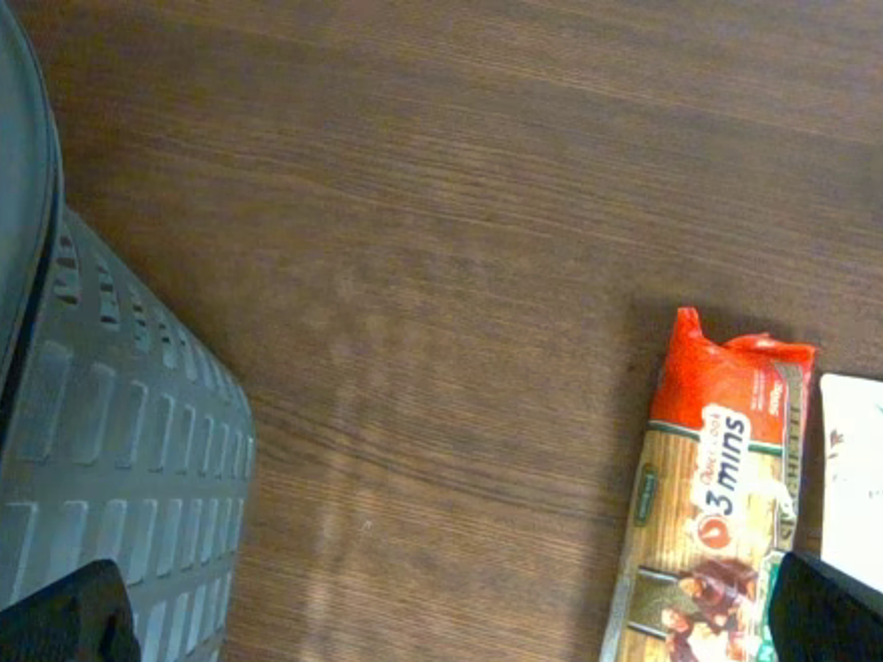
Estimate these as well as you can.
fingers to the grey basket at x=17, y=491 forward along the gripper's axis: 46 mm
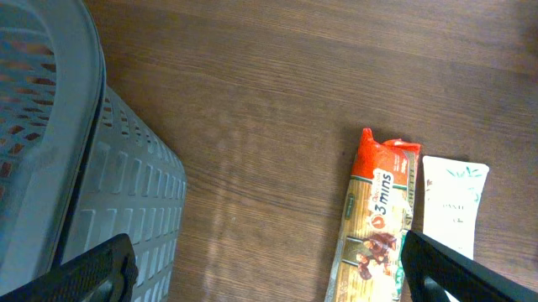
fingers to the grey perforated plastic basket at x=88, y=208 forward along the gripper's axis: 45 mm
